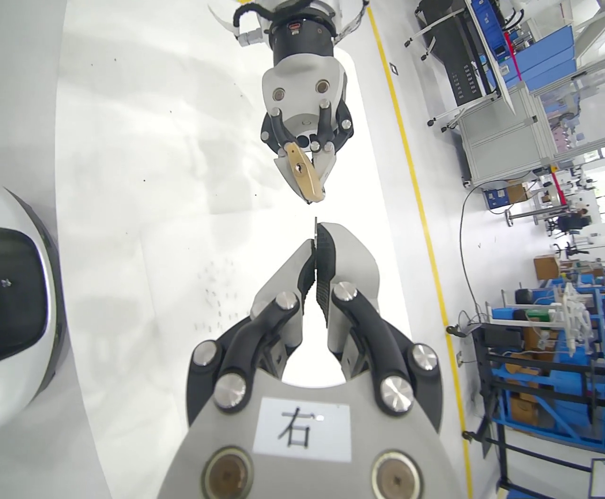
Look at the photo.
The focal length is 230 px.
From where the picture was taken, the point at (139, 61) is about 0.32 metres away.
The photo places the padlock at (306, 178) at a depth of 0.19 metres.
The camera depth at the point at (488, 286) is 2.76 metres.
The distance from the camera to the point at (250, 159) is 0.39 metres.
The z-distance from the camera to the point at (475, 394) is 2.15 metres.
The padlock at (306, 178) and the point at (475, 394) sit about 3.11 metres from each other.
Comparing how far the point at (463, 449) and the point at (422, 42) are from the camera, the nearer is the point at (463, 449).
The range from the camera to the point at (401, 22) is 2.81 metres.
